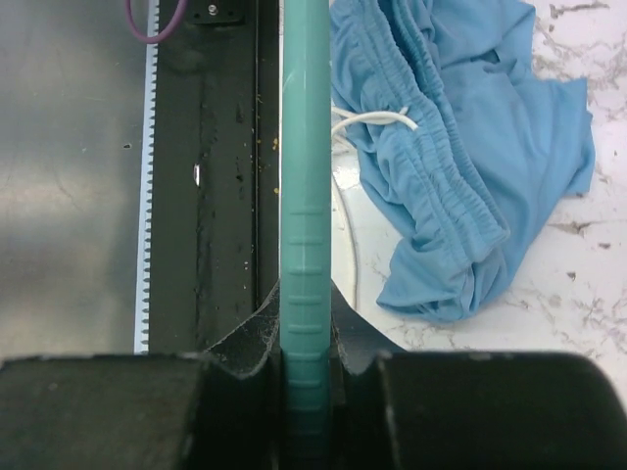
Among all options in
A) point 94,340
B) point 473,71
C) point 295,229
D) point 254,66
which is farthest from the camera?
point 254,66

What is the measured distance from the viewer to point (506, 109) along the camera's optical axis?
359 millimetres

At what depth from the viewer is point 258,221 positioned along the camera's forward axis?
41.8cm

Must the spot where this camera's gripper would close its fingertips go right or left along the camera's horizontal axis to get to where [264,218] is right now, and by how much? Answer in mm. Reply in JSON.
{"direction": "left", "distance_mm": 50}

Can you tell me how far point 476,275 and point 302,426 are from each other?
29.1 centimetres

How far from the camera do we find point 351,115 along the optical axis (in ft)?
1.253

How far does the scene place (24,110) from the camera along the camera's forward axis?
1.472 ft

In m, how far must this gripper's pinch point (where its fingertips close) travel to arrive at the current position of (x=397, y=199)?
0.260

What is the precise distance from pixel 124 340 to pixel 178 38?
34.8 cm

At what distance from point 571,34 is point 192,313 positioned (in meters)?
0.513

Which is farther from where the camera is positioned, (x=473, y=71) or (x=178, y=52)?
(x=178, y=52)

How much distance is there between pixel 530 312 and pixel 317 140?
0.387m

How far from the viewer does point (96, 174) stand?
0.433 metres

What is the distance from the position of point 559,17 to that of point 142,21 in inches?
18.98

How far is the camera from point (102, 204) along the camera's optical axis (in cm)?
42.8

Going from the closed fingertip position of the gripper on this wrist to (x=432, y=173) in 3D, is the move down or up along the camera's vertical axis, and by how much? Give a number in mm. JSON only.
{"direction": "up", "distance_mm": 76}

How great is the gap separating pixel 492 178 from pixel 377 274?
0.145m

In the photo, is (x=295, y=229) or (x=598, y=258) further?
(x=598, y=258)

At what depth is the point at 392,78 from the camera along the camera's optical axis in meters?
0.364

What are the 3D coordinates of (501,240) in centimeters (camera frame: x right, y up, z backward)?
(14.5, -0.3, -29.2)

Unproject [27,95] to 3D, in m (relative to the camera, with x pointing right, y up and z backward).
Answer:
(-0.338, 0.167, -0.451)

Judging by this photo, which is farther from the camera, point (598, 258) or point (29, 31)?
point (29, 31)

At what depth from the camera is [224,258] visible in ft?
1.347

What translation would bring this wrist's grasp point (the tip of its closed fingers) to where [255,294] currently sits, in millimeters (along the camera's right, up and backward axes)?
(-58, -41, -258)

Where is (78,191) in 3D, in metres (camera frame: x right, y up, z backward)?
(-0.265, 0.051, -0.432)

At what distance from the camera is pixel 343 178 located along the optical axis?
415 millimetres

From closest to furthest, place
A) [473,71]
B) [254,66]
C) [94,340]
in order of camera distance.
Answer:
[473,71], [94,340], [254,66]
